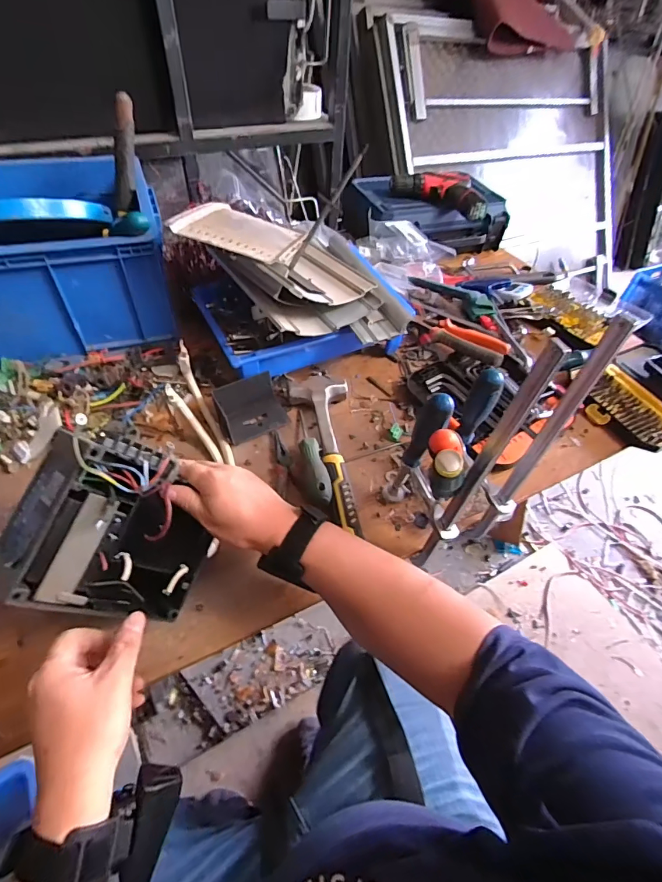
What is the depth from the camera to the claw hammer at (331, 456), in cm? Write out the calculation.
Edges: (321, 375), (335, 522)
True size across the view ≈ 20.7 cm
Size in the image = √((335 - 321)² + (522 - 375)²) = 148 px
Focal length ≈ 430 px
Distance from the camera = focal length · true size / size in the image = 430 · 20.7 / 148 = 60.1 cm
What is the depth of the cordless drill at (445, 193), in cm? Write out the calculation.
Edges: (391, 180), (487, 211)
True size across the view ≈ 22.4 cm
Size in the image = √((487 - 391)² + (211 - 180)²) = 101 px
Distance from the camera = focal length · true size / size in the image = 430 · 22.4 / 101 = 95.4 cm
